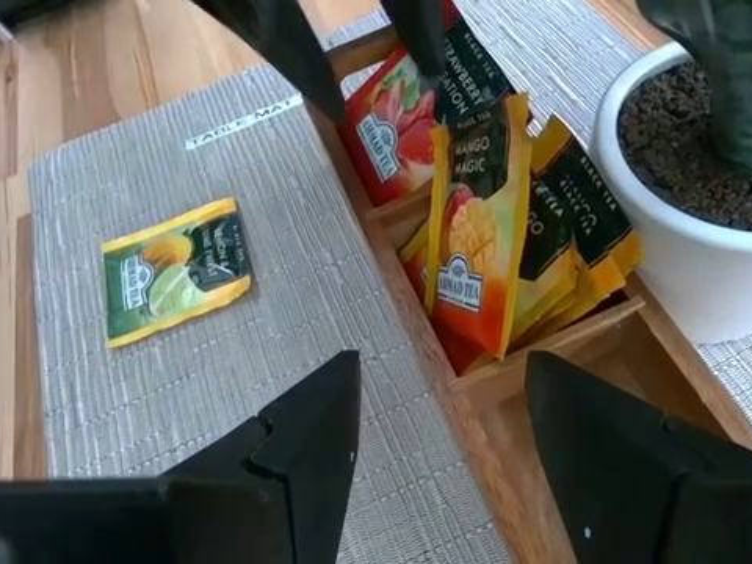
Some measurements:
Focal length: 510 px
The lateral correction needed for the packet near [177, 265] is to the left.
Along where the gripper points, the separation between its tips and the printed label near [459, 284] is 65 millimetres.
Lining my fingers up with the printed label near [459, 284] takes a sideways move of 8 millimetres right.
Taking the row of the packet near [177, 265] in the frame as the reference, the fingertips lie below it.
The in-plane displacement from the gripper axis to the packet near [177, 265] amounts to 128 millimetres left and 28 millimetres down.
